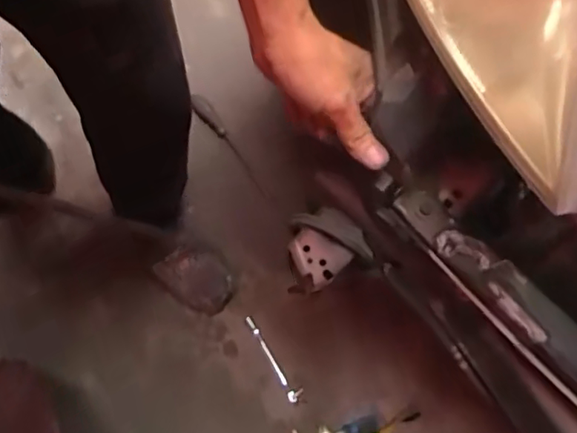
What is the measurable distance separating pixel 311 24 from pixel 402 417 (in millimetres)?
796

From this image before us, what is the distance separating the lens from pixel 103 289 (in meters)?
1.055

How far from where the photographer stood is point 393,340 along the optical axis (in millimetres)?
1052

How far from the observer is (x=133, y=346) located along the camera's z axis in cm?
102.8

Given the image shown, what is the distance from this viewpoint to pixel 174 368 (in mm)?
1038

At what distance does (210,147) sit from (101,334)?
0.419 metres

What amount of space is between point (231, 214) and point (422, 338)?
17.00 inches

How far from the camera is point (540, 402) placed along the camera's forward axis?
1.602 feet

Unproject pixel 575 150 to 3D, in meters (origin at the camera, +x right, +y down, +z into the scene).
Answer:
(0.160, -0.037, 0.321)

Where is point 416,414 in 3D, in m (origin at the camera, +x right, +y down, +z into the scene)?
(0.223, 0.347, 1.007)

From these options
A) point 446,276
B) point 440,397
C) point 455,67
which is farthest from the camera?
point 440,397

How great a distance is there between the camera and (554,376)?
454mm

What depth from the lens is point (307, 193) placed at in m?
1.183

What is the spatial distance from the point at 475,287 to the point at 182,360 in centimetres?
70.9

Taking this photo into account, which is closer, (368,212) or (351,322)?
(368,212)

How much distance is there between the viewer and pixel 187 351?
1062 millimetres

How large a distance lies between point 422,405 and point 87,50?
79.2cm

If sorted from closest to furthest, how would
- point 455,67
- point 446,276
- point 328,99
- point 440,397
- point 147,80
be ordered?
point 455,67 → point 328,99 → point 446,276 → point 147,80 → point 440,397

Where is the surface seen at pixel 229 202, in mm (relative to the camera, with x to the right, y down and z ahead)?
(-117, -29, 1146)

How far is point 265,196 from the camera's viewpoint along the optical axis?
116.5 cm

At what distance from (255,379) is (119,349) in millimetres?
245

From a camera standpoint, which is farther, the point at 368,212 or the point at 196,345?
the point at 196,345

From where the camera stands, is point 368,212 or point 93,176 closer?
point 368,212
